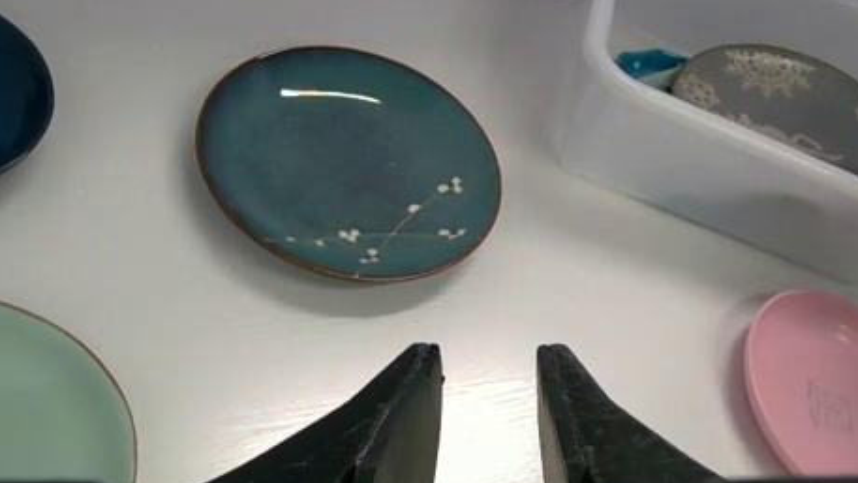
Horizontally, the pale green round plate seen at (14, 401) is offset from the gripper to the left.
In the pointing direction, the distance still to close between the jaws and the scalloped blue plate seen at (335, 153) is 32 centimetres.
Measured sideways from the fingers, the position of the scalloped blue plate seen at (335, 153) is 12 centimetres left.
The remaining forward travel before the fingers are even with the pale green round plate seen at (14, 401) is 10 centimetres.
